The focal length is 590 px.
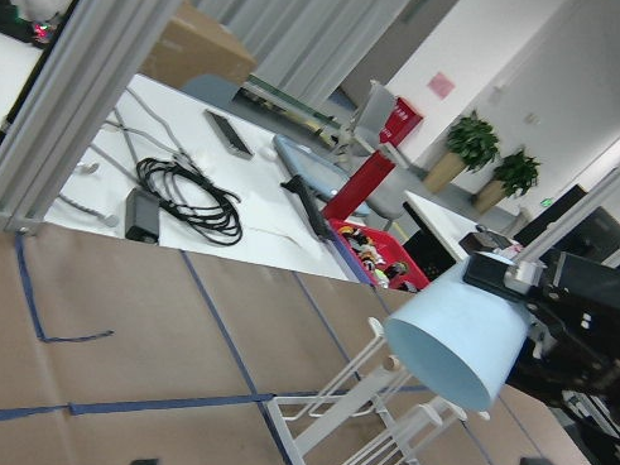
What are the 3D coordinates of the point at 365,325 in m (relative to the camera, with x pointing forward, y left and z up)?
(1.017, -0.097, -0.162)

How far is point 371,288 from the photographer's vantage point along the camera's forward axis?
3.797 ft

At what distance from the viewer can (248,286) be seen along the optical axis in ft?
2.77

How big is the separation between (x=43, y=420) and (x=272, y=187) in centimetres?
98.8

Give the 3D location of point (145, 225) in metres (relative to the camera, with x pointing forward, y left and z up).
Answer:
(0.874, 0.246, 0.010)

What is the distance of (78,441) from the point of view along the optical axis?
1.572 feet

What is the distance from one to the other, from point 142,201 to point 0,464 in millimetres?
541

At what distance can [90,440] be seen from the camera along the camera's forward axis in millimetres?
488

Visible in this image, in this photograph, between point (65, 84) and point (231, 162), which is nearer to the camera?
point (65, 84)

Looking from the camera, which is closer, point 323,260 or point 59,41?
point 59,41

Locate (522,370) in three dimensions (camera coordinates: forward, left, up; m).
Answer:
(0.433, -0.157, -0.103)

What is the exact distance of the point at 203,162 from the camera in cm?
123.6

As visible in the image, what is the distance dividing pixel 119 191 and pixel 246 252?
0.26m

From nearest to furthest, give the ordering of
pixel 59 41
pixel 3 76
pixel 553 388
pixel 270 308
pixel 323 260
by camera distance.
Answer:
pixel 553 388, pixel 59 41, pixel 270 308, pixel 3 76, pixel 323 260

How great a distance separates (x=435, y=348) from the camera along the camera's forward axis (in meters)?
0.37

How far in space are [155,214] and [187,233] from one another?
3.55 inches

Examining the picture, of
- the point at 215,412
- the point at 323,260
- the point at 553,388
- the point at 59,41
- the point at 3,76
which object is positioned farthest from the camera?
the point at 323,260

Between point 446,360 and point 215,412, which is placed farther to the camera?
point 215,412

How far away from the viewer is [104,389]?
0.54 metres

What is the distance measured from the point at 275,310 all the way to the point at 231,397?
0.21m

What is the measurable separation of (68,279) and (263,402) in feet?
0.85

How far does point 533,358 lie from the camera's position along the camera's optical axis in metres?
0.41

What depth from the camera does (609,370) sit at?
14.74 inches
